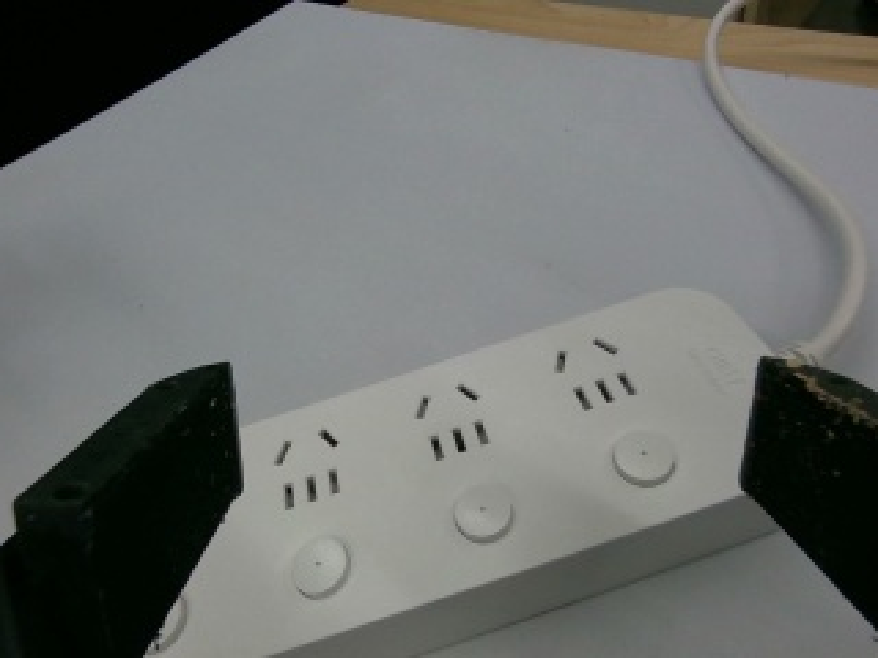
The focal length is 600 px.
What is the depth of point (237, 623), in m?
0.139
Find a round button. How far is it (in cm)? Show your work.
Pixel: (643, 451)
Edges: (612, 455), (672, 463)
Size in pixels = √((672 - 612)² + (463 - 455)²) = 61 px
Actual size ≈ 1.4 cm
Depth = focal length · actual size / size in pixels = 600 · 1.4 / 61 = 13.8 cm
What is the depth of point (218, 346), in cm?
24.4
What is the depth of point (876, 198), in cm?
22.8
